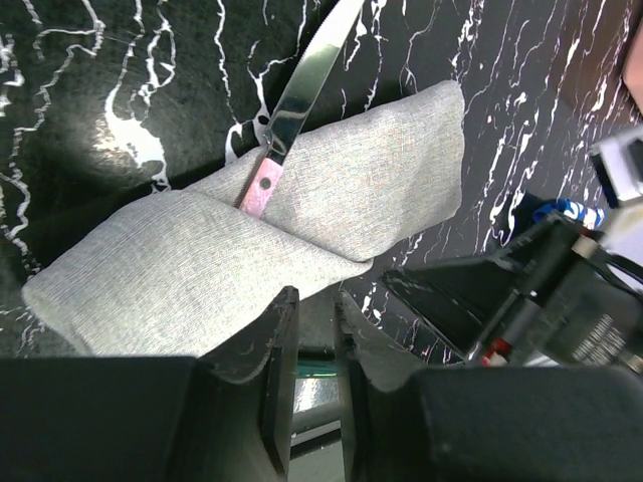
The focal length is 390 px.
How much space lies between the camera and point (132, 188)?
17.4 centimetres

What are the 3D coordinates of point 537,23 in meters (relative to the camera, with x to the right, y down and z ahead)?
(0.189, -0.195, 0.342)

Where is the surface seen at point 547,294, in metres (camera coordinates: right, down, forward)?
(0.125, 0.028, 0.217)

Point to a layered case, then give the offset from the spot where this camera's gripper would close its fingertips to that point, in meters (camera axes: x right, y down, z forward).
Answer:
(251,241), offset (-0.032, -0.021, 0.038)

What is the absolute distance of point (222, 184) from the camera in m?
0.184

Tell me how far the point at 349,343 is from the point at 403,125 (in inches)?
6.83

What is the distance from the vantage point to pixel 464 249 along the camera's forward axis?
383 millimetres

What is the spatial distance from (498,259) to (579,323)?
2.07 inches

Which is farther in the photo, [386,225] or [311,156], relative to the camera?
[386,225]

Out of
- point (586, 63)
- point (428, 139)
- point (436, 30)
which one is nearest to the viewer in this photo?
point (428, 139)

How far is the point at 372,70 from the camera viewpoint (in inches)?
9.46

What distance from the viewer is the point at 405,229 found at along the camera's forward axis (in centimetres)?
27.4

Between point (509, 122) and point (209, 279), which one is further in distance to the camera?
point (509, 122)

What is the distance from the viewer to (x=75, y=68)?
148mm

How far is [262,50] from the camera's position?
192 millimetres

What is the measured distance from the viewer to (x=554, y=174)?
0.468 metres

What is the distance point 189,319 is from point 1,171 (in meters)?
0.092

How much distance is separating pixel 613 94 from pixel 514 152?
9.95 inches

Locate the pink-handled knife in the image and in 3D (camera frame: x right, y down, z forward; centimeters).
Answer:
(289, 105), at (-1.7, -7.0, 19.8)
